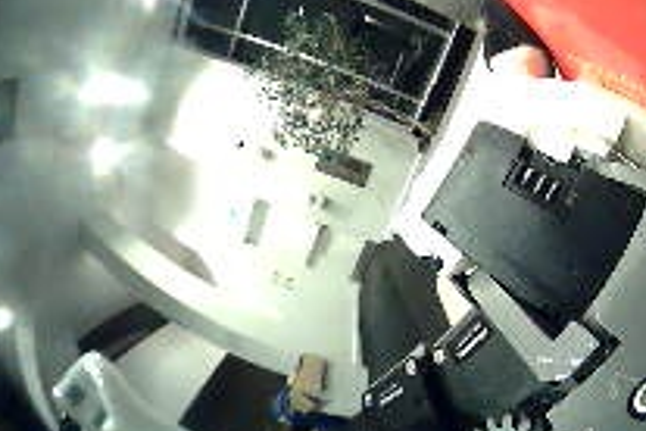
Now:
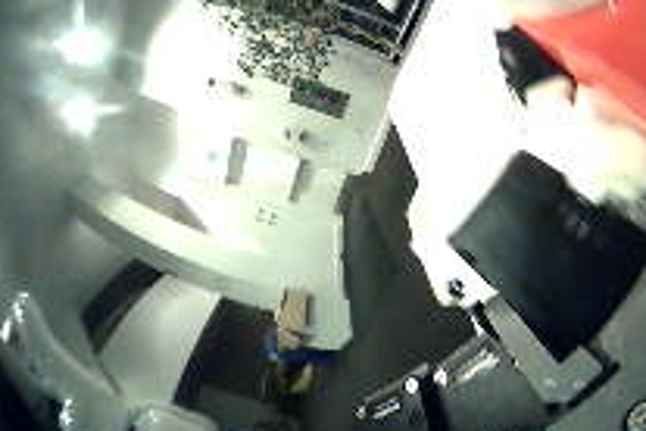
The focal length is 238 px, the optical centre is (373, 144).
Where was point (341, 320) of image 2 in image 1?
[359, 387]
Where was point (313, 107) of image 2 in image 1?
[338, 176]
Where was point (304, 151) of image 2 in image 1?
[325, 217]
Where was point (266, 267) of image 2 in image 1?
[280, 329]
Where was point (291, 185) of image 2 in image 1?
[310, 250]
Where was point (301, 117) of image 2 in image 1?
[325, 184]
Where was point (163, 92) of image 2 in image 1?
[188, 144]
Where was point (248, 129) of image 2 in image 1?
[270, 191]
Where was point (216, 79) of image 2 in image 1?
[246, 143]
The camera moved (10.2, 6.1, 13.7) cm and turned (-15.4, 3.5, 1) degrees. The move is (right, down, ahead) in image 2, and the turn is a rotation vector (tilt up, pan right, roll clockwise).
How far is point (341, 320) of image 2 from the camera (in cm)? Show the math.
Match in image 1: (359, 387)
Lens distortion: too large to triangulate
Depth by eye ≈ 230.0 cm
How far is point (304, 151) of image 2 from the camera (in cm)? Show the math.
Match in image 1: (325, 217)
Lens distortion: small
Corrected for the turn = (325, 217) rotated by (15.4, -3.5, -1) degrees = (313, 152)
Shift in x = 313 - 304 = 9 px, too small to triangulate
Depth by eye ≈ 349.7 cm
